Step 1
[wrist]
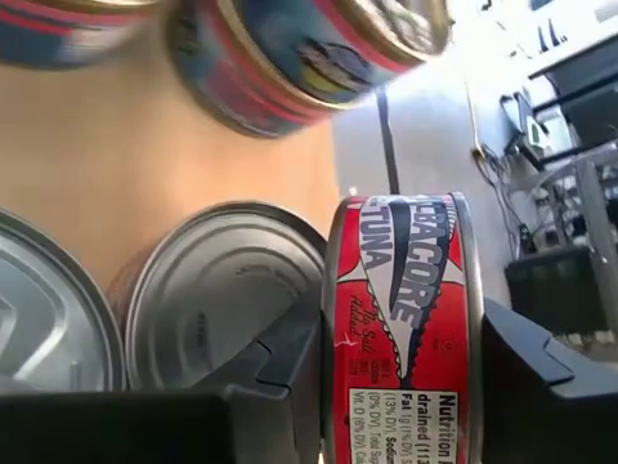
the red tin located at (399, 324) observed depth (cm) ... 8.1
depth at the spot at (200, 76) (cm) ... 16.3
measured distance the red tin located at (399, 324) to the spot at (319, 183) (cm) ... 13.5
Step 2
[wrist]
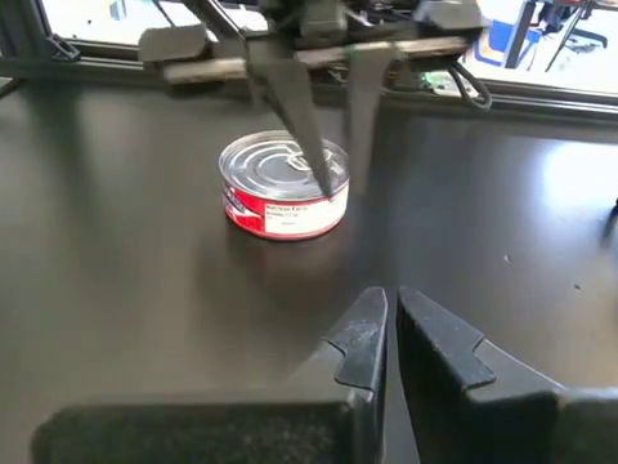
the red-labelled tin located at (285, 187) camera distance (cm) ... 25.1
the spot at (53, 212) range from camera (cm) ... 27.5
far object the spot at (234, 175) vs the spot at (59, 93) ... spot at (59, 93)
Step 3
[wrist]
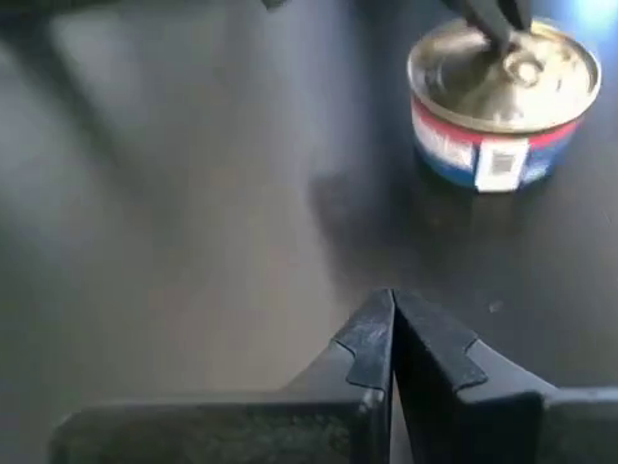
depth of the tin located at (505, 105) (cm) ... 17.2
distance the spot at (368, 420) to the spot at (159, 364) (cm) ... 16.3
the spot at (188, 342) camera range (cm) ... 18.4
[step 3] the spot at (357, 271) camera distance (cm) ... 18.7
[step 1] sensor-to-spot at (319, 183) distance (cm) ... 20.8
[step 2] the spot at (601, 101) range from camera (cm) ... 46.5
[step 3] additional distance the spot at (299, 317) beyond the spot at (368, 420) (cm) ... 14.2
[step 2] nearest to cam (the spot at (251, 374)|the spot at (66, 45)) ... spot at (251, 374)
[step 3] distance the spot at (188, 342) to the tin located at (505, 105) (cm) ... 17.0
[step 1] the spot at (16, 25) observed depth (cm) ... 12.0
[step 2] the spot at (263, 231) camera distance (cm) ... 26.0
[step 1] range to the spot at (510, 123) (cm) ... 300.8
